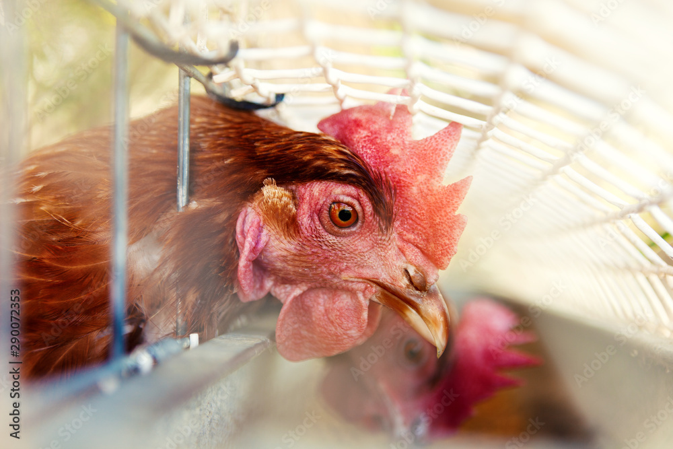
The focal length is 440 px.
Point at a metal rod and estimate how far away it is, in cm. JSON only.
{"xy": [120, 194], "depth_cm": 14.3}
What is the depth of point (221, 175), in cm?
18.6
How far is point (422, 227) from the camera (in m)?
0.190
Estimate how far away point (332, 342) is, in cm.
20.0
